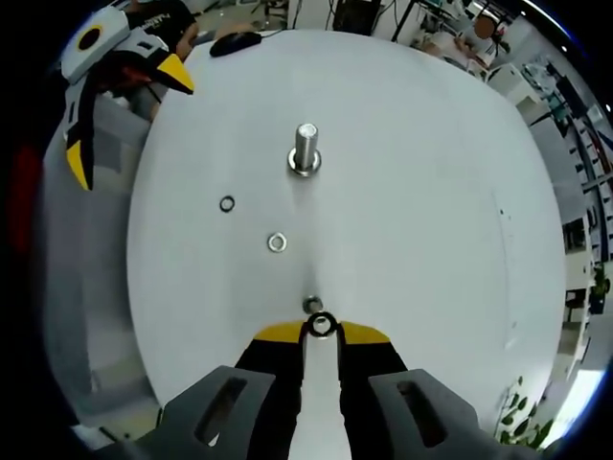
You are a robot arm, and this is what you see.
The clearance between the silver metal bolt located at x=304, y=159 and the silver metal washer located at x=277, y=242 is 6 centimetres.
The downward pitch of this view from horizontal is 78°.
